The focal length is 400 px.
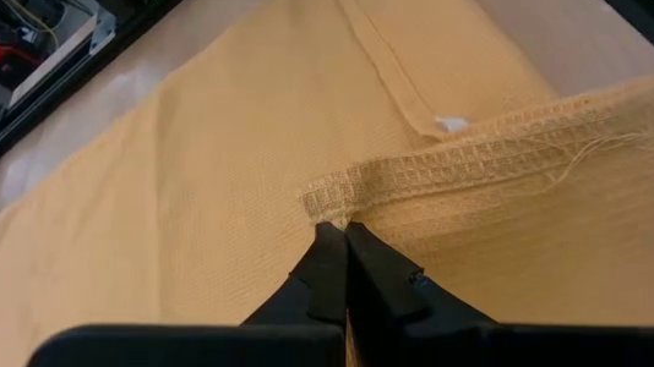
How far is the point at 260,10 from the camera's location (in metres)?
0.375

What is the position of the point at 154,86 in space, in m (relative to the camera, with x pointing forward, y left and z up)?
(0.424, 0.189, 0.107)

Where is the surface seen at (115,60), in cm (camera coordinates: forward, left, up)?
(51.1, 28.1, 16.4)

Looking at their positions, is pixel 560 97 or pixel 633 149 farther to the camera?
pixel 560 97

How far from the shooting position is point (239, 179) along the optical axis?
0.971 ft

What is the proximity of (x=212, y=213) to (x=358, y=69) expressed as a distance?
5.92 inches

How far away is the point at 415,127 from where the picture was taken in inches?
9.24

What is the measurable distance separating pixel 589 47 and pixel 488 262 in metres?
0.123

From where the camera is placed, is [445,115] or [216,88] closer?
[445,115]

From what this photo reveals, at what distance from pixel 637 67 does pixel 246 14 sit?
31.9cm

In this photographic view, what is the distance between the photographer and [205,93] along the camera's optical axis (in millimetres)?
367

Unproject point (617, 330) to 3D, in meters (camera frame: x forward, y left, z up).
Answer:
(0.036, -0.026, -0.013)

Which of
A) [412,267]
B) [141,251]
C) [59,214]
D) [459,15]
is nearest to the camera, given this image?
[412,267]

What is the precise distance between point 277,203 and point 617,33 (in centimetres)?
20.7

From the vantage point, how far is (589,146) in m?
0.169

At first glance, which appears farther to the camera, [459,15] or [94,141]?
[94,141]

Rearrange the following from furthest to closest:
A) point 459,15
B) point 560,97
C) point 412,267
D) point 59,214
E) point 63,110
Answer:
point 63,110, point 59,214, point 459,15, point 560,97, point 412,267

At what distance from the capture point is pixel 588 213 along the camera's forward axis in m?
0.166

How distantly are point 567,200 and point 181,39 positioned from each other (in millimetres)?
411

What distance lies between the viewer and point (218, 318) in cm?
25.1

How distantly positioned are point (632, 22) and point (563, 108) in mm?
74

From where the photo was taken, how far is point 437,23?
25.8 centimetres

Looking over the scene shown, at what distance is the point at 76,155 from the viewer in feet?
1.508
